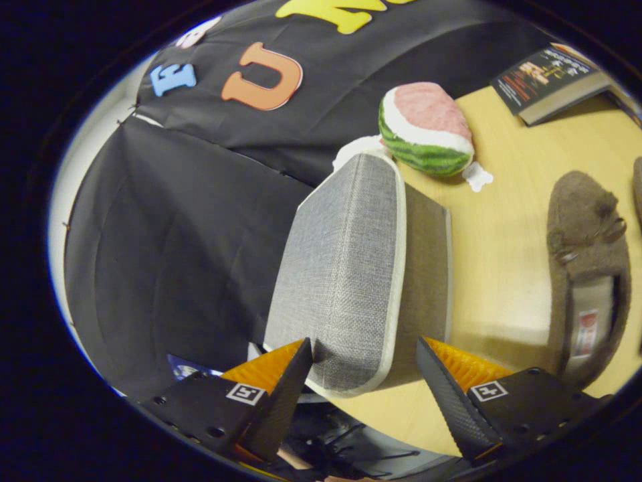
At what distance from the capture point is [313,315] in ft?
0.546

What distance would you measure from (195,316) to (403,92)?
123.1 centimetres

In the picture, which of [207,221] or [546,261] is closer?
[546,261]

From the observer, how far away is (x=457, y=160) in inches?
8.94

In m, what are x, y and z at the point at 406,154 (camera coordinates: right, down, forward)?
(0.126, -0.156, 0.291)

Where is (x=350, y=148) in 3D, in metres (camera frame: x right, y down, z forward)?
(0.059, -0.254, 0.473)

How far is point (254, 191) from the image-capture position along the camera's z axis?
3.226ft

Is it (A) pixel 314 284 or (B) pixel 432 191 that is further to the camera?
(B) pixel 432 191

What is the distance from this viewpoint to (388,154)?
1.405ft

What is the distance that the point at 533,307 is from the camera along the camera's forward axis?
0.129m

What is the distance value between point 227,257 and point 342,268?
0.926 m

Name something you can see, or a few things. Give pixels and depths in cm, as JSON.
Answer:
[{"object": "grey woven-fabric storage box", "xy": [344, 268], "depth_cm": 15.7}, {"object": "light wooden table", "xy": [511, 268], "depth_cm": 17.4}]

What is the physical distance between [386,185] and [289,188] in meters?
0.919

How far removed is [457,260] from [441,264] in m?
0.043

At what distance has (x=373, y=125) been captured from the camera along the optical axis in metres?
0.641

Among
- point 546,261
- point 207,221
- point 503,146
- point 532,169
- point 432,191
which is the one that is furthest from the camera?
point 207,221

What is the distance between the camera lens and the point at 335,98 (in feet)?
1.870

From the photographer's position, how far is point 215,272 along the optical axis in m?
0.934
